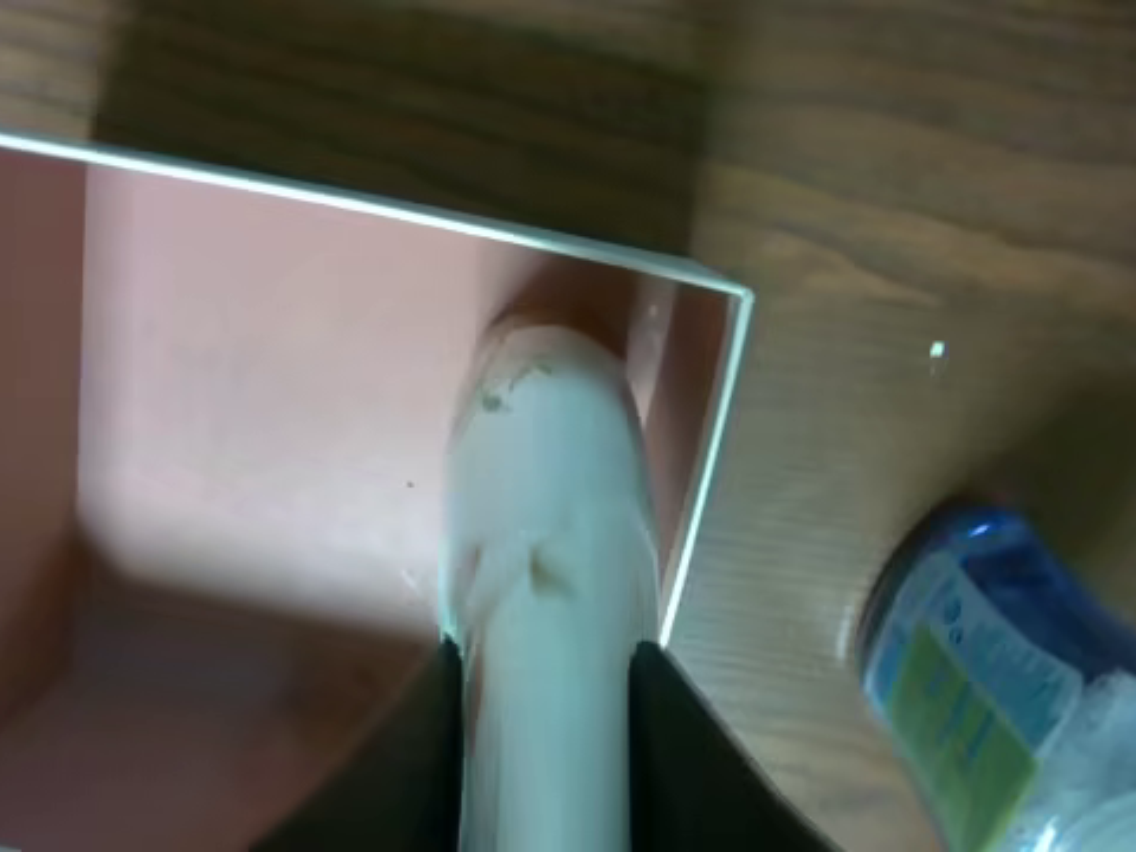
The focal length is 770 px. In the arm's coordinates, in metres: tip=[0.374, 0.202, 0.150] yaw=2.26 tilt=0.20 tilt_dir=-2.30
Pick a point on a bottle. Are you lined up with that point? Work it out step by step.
Bottle: at (1080, 746)
Going straight down, the gripper lands at: (563, 419)
Gap right in the image ≈ 0.114 m
Gap up in the image ≈ -0.049 m
Image right, in the arm's axes = (cos(yaw), sin(yaw)) = (cos(2.26), sin(2.26)) = (-0.636, 0.772)
Image up, in the arm's axes = (-sin(yaw), cos(yaw)) = (-0.772, -0.636)
Move = gap right × image right + gap up × image up = 0.114 × (-0.636, 0.772) + (-0.049) × (-0.772, -0.636) = (-0.035, 0.119) m
New position = tip + move = (0.374, 0.202) + (-0.035, 0.119) = (0.339, 0.321) m
Distance to move = √((-0.035)² + 0.119²) = 0.124 m
Lined up (within 0.02 m)? 0.124 ≥ 0.02, so no
